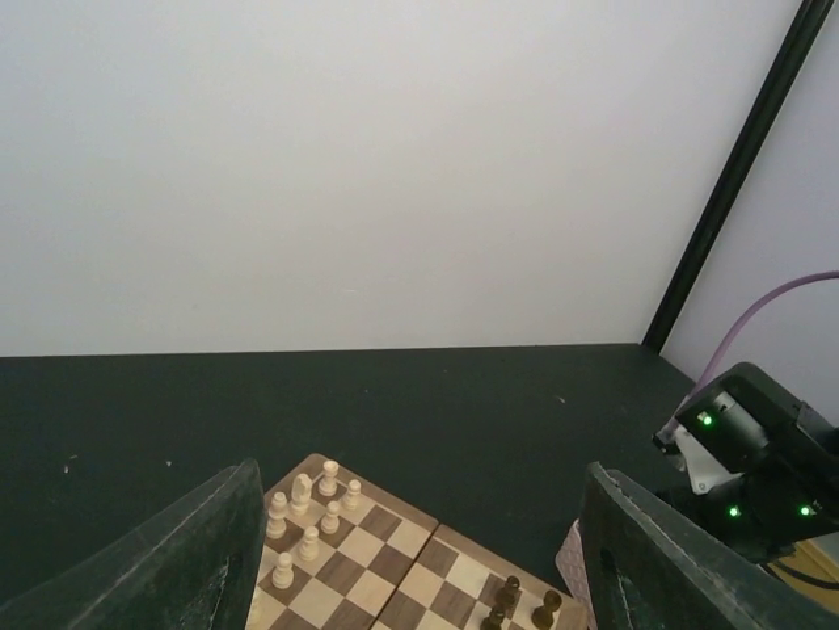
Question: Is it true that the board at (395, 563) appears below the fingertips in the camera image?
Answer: Yes.

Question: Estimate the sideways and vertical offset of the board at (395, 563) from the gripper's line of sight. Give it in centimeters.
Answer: Left 2.5 cm, then down 29.5 cm.

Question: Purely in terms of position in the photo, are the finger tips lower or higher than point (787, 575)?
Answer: Higher.

